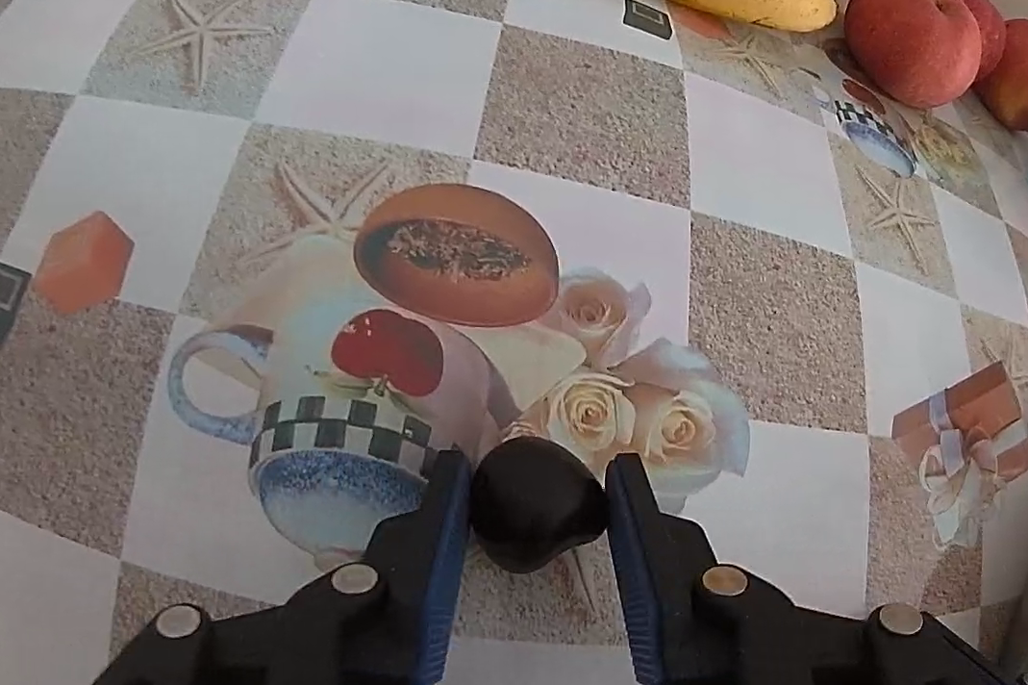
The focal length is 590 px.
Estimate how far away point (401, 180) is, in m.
0.153
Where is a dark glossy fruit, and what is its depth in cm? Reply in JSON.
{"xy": [534, 505], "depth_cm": 11.1}
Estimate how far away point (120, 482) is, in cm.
10.7
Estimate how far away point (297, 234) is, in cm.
14.1
